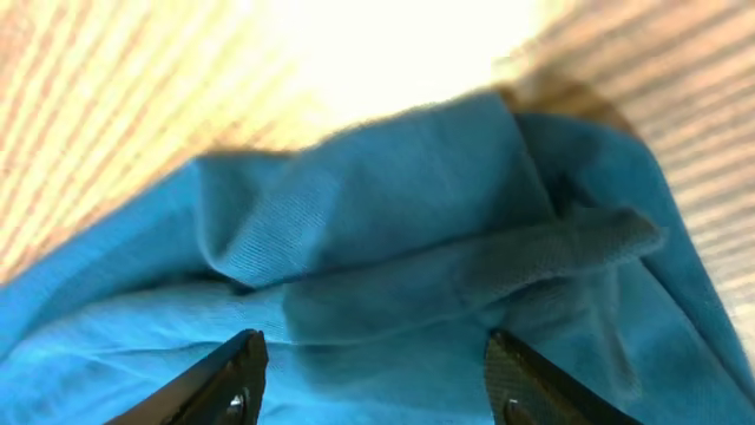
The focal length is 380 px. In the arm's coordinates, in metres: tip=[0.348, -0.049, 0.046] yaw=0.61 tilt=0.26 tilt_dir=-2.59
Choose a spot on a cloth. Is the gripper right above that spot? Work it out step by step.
Cloth: at (470, 220)
Where the gripper would land: (391, 303)
Offset right in the picture ≈ 0.020 m
Offset up in the picture ≈ 0.023 m
Picture right, in the arm's axes = (cos(yaw), sin(yaw)) = (cos(0.61), sin(0.61)) = (0.820, 0.573)
Picture up, in the arm's axes = (-sin(yaw), cos(yaw)) = (-0.573, 0.820)
Move = offset right · picture right + offset up · picture up = 0.020 · (0.820, 0.573) + 0.023 · (-0.573, 0.820) = (0.003, 0.030) m
New position = tip + move = (0.348, -0.049) + (0.003, 0.030) = (0.351, -0.019) m
Length of the move = √(0.003² + 0.030²) = 0.030 m
Lined up (within 0.02 m)? 0.030 ≥ 0.02, so no
